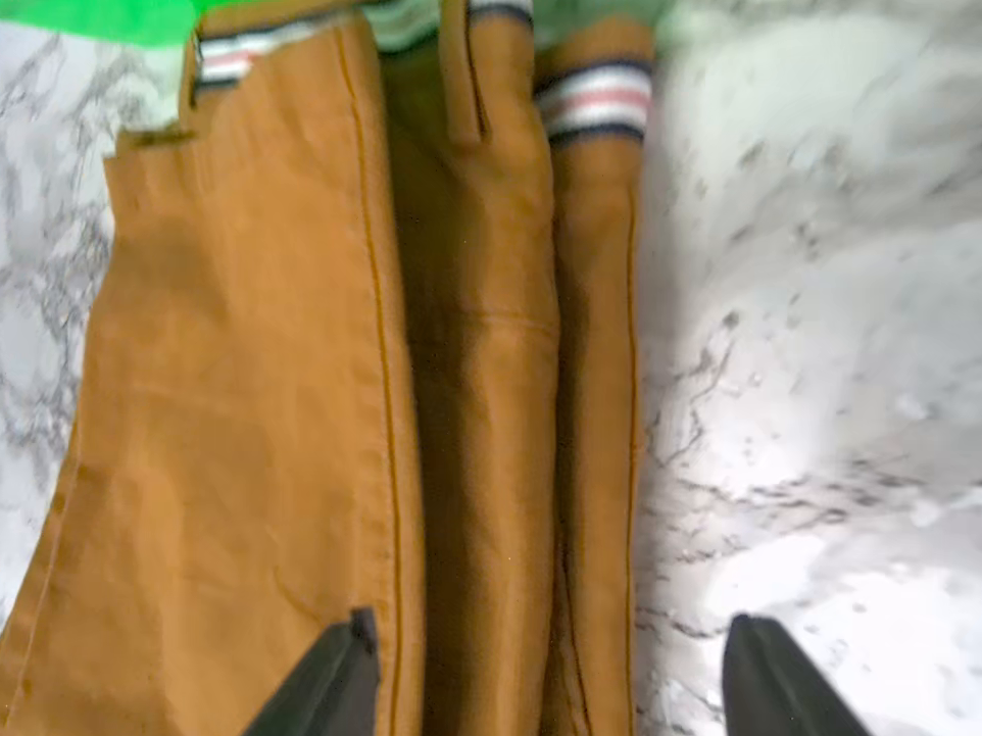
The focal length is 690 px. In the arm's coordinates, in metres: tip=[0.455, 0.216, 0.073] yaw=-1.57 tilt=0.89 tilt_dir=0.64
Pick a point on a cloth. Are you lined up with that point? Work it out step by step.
Cloth: pixel (311, 464)
Going straight down, the gripper lands at: (733, 592)
Gap right in the picture ≈ -0.087 m
Gap up in the picture ≈ 0.023 m
Picture right, in the arm's axes = (cos(yaw), sin(yaw)) = (cos(-1.57), sin(-1.57)) = (0.001, -1.000)
Picture up, in the arm's axes = (-sin(yaw), cos(yaw)) = (1.000, 0.001)
Move = gap right × picture right + gap up × picture up = -0.087 × (0.001, -1.000) + 0.023 × (1.000, 0.001) = (0.023, 0.087) m
Goal = tip + move = (0.455, 0.216) + (0.023, 0.087) = (0.478, 0.303) m
Distance to move = √(0.023² + 0.087²) = 0.090 m
Lined up (within 0.02 m)? 0.090 ≥ 0.02, so no
